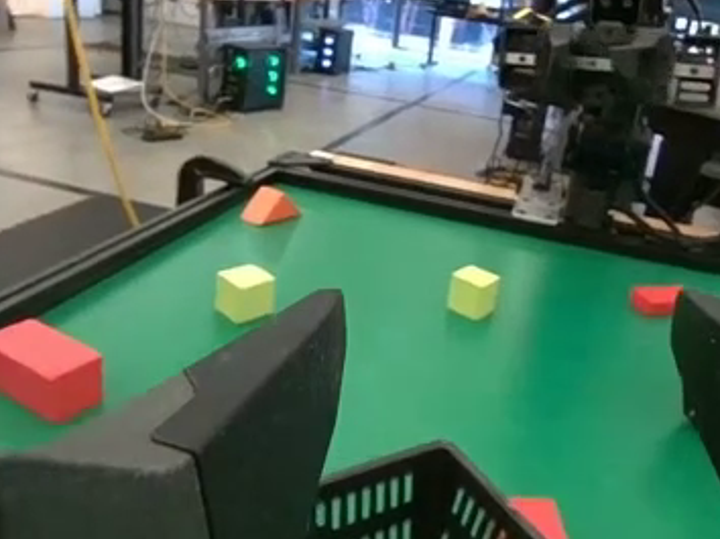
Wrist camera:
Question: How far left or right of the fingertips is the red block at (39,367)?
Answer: From here, 8.9 inches to the left.

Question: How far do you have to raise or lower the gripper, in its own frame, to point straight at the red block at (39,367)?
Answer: Go 5.5 inches down.

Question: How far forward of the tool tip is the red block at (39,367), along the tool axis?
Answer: Around 7.9 inches to go.

